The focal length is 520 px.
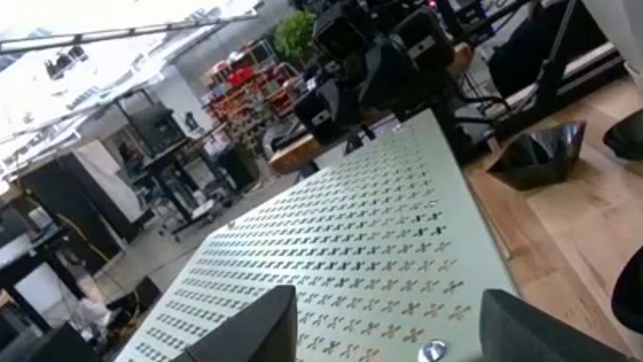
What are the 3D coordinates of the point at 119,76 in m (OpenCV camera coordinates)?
(-1.742, -0.897, 4.693)

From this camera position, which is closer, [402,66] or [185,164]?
[402,66]

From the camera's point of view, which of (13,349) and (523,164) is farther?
(13,349)

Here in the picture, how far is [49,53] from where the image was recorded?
455.4 centimetres

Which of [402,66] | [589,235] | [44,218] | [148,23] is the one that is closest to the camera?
[589,235]

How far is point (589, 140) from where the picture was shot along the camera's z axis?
56.8cm

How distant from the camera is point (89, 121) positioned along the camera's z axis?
459.1 centimetres

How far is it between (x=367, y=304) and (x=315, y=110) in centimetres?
41.6

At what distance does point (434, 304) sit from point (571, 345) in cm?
10.8

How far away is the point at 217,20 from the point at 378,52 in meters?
4.361

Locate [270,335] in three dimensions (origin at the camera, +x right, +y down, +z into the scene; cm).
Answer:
(-0.8, 2.4, 7.9)

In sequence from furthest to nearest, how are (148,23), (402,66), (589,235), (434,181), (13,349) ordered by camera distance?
(148,23) > (13,349) > (402,66) > (589,235) > (434,181)

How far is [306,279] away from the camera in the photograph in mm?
273

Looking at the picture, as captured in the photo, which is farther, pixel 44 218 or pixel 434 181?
pixel 44 218

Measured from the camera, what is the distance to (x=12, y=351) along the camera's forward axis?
325.9 centimetres

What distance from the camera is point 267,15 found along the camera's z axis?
15.129 ft

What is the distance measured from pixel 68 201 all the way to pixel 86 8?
1.590 metres

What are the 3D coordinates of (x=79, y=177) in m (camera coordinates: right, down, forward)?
(-1.846, -0.018, 4.095)

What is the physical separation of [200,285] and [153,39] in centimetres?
470.1

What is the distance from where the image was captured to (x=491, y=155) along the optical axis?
705 mm

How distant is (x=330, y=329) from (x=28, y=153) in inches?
192.75

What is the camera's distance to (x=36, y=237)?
3809mm

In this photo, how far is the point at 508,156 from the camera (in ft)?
1.981
